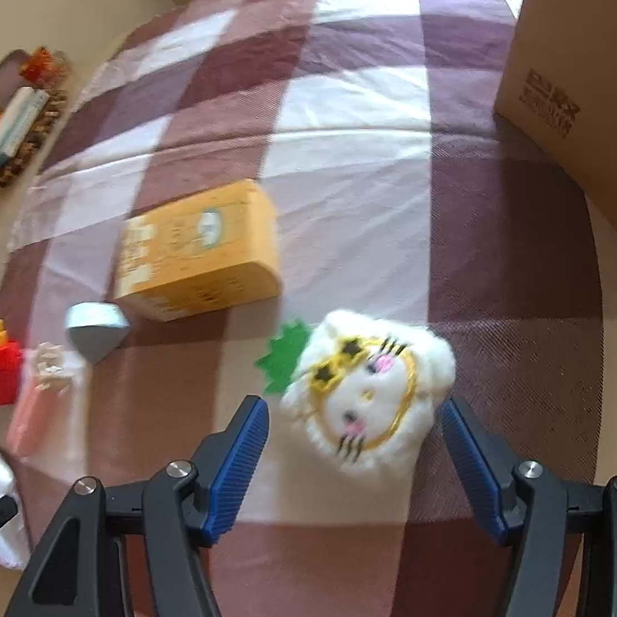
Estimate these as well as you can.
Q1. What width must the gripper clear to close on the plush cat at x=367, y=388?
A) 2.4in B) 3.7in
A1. A)

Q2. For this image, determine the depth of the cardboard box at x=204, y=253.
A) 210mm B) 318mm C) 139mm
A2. C)

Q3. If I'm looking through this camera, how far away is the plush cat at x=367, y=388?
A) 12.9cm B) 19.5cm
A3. A)

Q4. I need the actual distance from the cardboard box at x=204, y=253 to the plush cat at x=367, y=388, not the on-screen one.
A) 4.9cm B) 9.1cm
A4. B)

